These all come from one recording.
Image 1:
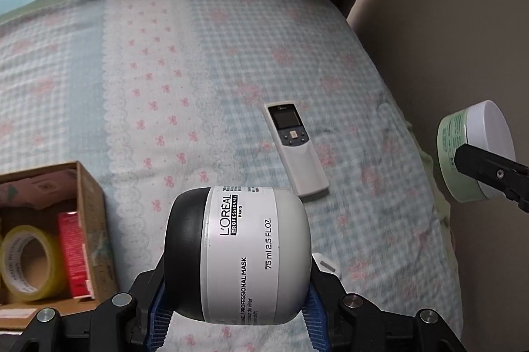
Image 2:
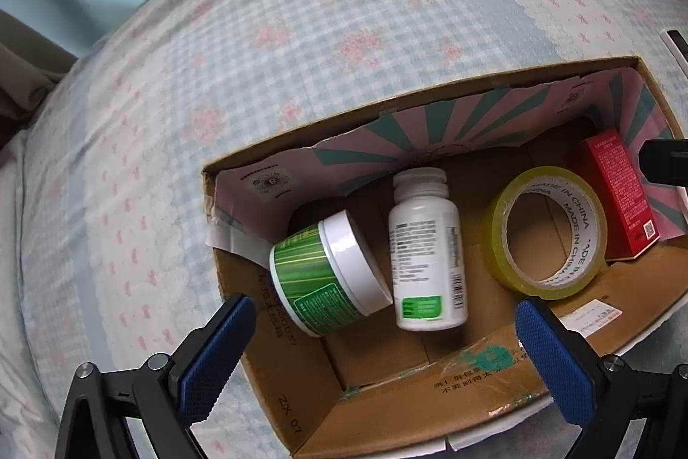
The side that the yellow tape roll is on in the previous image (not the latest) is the left.
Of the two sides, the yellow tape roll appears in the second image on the right.
